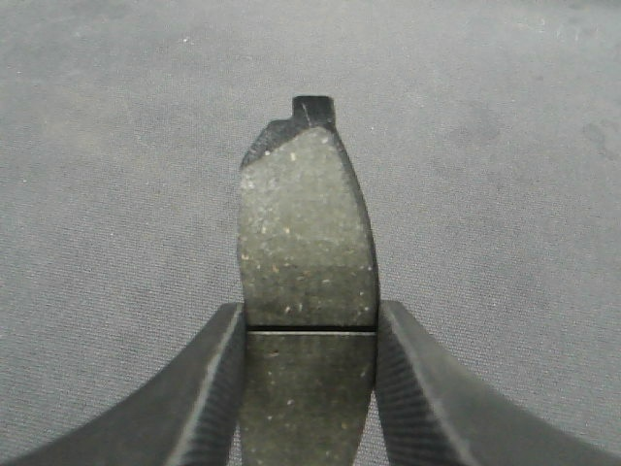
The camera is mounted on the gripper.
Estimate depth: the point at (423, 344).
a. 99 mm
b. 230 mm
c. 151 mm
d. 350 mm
a. 99 mm
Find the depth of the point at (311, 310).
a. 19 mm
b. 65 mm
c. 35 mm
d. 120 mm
d. 120 mm
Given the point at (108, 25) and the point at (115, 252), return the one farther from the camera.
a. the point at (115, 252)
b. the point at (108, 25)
b. the point at (108, 25)
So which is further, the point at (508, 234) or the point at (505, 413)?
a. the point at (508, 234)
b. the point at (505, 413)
a. the point at (508, 234)
